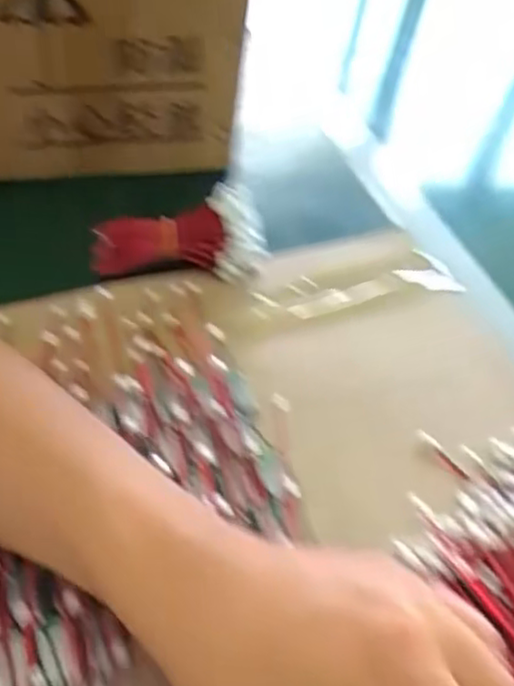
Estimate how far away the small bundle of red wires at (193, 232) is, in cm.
45.0
